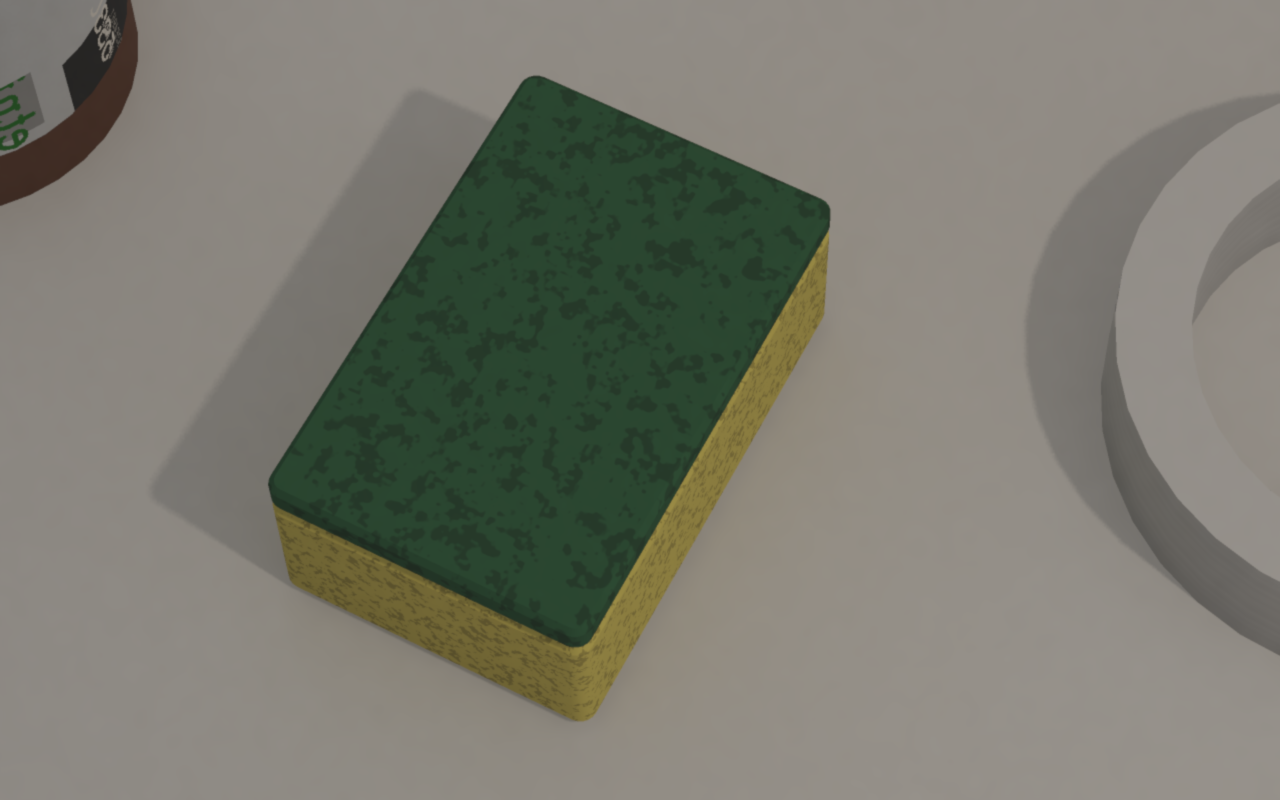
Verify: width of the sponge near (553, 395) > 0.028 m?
Yep

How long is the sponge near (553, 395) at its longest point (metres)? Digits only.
0.093

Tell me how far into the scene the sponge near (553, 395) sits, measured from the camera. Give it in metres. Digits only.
0.581

